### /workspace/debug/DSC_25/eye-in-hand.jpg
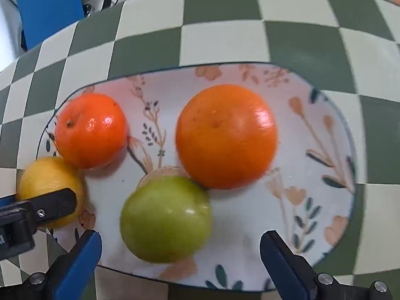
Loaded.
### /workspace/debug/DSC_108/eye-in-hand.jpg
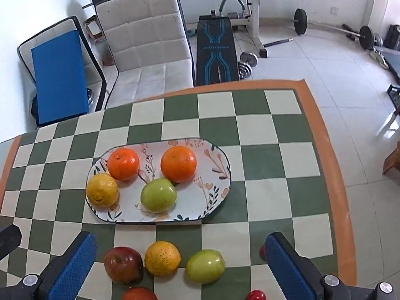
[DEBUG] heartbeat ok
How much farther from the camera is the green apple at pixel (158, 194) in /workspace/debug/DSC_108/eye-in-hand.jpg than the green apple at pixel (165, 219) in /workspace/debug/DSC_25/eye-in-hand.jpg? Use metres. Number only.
0.227
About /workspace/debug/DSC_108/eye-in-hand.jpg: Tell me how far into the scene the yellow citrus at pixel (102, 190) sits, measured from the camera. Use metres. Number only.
0.358
